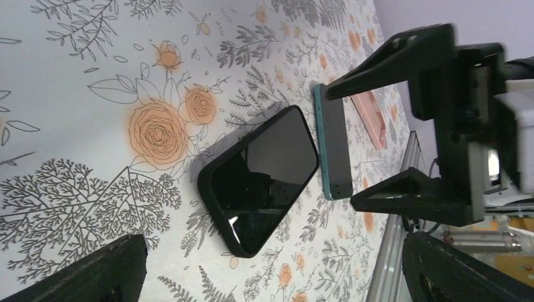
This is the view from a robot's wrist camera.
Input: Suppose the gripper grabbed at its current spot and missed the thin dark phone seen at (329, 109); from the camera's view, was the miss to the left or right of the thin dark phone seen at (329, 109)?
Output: left
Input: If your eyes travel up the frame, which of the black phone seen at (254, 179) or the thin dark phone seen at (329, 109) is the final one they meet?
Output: the thin dark phone
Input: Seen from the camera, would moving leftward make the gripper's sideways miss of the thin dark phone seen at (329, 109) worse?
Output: yes
